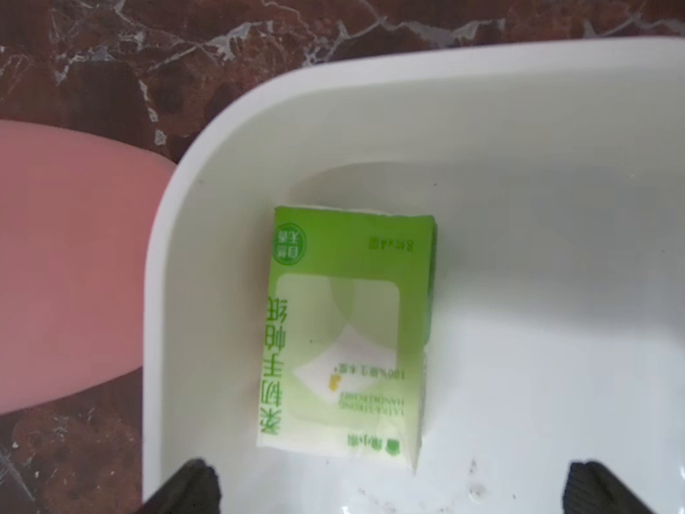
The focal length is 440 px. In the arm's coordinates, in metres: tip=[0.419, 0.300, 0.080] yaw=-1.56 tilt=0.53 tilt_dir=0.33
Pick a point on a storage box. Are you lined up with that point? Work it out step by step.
Storage box: at (661, 116)
Where the gripper would land: (414, 415)
Offset right in the image ≈ 0.061 m
Offset up in the image ≈ 0.075 m
Image right, in the arm's axes = (cos(yaw), sin(yaw)) = (cos(-1.56), sin(-1.56)) = (0.011, -1.000)
Image up, in the arm's axes = (-sin(yaw), cos(yaw)) = (1.000, 0.011)
Move = offset right × image right + offset up × image up = 0.061 × (0.011, -1.000) + 0.075 × (1.000, 0.011) = (0.076, -0.060) m
Target = tip + move = (0.419, 0.300) + (0.076, -0.060) = (0.495, 0.240) m
Length of the move = √(0.076² + (-0.060)²) = 0.097 m
Lined up (within 0.02 m)? 0.097 ≥ 0.02, so no
